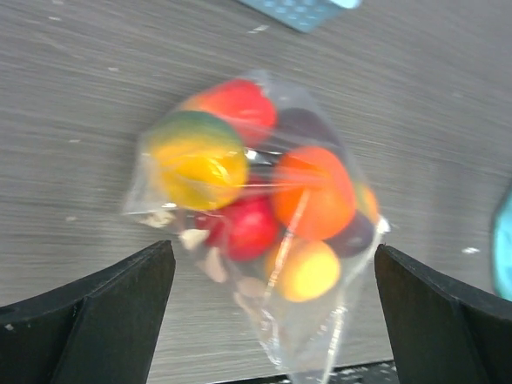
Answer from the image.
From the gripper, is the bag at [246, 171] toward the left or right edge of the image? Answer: left
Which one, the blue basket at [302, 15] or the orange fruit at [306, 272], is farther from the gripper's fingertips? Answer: the blue basket
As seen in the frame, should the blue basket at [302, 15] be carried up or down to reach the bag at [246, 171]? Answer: down
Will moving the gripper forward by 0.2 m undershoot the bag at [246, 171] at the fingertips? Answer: no
